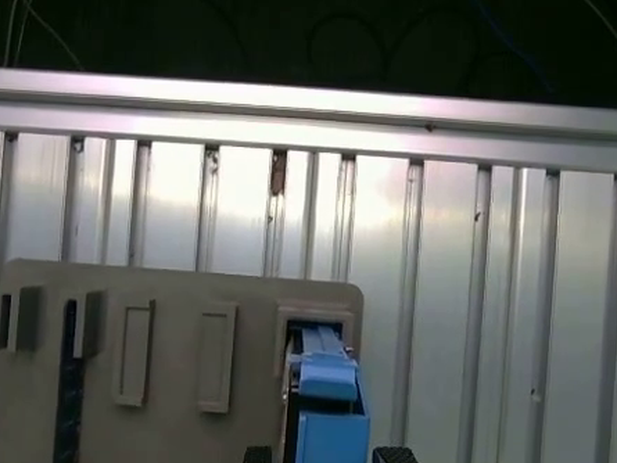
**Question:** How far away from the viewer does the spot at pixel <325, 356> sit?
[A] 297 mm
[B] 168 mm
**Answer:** B

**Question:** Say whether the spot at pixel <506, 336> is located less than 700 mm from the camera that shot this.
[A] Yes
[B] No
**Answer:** A

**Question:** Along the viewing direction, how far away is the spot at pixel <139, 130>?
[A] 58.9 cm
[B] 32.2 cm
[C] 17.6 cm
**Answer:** B

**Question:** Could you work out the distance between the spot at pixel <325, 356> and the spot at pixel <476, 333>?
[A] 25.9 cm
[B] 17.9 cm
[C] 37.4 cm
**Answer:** B

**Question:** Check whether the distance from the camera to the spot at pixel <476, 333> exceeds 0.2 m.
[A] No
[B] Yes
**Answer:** B

